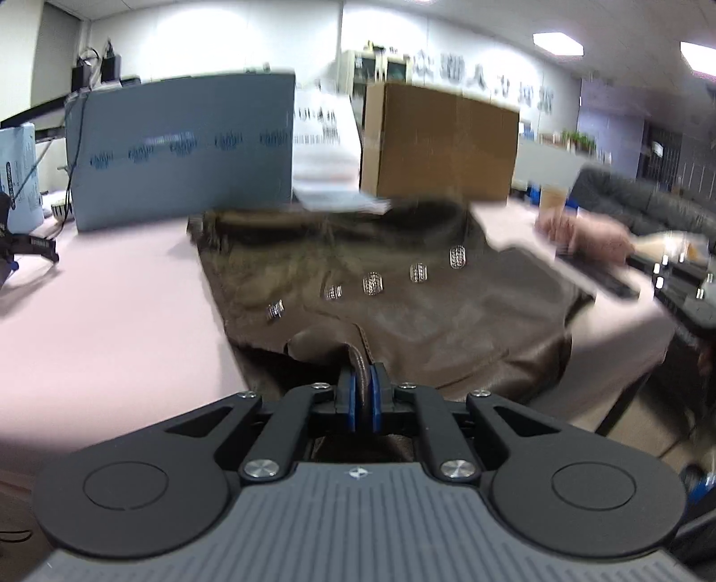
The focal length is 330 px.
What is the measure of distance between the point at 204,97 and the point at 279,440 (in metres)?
0.622

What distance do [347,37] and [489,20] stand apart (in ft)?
6.801

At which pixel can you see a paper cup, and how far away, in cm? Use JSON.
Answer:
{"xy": [553, 202], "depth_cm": 69.5}

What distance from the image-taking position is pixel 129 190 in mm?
503

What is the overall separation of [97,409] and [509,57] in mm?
6152

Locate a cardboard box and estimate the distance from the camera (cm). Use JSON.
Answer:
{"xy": [439, 143], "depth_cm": 70.7}

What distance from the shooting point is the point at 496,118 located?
720 mm

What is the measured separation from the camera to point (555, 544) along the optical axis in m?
0.037

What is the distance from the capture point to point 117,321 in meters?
0.269

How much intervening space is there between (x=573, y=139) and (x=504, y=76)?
1757mm

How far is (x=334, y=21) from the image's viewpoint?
327.7 centimetres

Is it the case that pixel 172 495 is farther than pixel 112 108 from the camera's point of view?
No

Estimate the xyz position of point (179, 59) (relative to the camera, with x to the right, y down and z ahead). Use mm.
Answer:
(-2212, -2863, 2908)

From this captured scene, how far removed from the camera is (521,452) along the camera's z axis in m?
0.063

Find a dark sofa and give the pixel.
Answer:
(649, 211)

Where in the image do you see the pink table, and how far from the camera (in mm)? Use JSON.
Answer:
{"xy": [112, 323], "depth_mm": 267}

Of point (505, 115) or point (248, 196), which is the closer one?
point (248, 196)

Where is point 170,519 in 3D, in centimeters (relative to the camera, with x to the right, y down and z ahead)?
(-3.4, 4.0, 4.3)

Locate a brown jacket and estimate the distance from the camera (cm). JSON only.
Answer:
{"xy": [403, 305], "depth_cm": 31.1}

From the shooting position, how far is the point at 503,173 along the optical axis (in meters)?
0.808

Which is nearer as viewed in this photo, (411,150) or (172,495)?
(172,495)

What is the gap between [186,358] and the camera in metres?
0.239

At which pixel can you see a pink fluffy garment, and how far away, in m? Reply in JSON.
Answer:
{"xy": [586, 233], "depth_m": 0.512}
